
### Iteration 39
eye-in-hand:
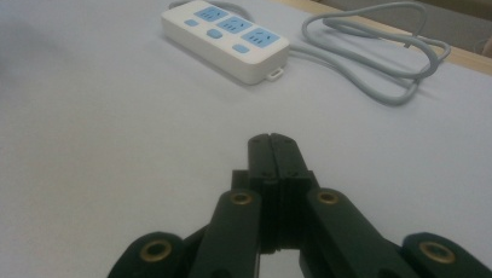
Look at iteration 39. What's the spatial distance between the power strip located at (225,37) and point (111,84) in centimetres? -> around 13.7 cm
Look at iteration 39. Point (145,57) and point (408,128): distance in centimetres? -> around 30.5 cm

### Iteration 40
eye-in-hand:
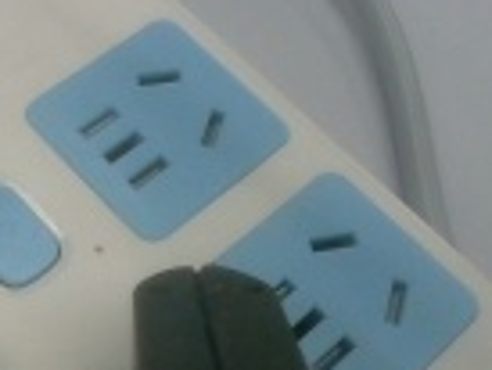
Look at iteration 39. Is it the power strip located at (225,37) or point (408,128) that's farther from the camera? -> the power strip located at (225,37)
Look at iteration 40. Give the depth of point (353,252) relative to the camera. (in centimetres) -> around 13.0 cm
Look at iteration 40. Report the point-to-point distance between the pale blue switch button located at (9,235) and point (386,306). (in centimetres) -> around 6.1 cm
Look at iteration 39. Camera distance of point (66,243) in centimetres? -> around 17.7 cm
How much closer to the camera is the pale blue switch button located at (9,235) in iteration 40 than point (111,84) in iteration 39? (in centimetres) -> 16.5 cm
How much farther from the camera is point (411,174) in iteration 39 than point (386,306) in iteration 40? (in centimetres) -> 9.7 cm
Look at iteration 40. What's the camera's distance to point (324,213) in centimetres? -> around 13.3 cm
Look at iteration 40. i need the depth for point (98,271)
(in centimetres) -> around 12.1 cm
